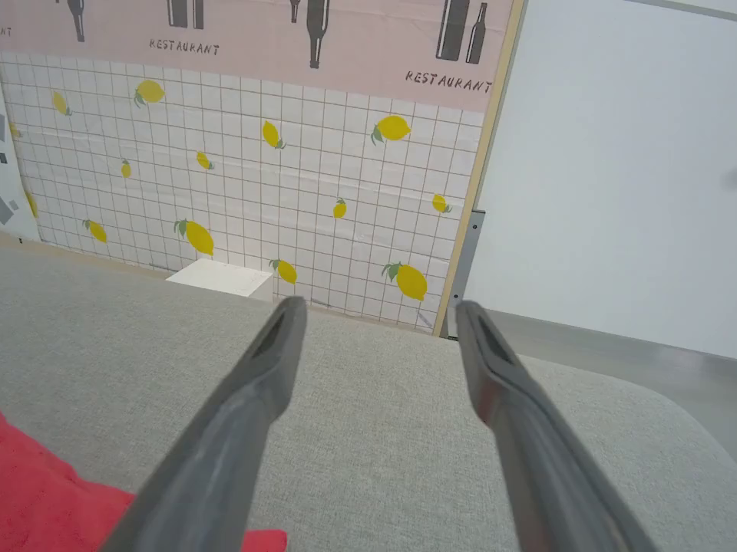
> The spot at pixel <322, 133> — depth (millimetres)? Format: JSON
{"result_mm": 860}
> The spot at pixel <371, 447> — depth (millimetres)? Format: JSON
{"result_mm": 304}
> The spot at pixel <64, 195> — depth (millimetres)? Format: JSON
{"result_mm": 1082}
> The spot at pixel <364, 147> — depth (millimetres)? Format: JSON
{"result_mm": 854}
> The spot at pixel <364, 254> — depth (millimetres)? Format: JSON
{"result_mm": 957}
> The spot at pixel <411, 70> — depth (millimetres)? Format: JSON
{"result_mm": 775}
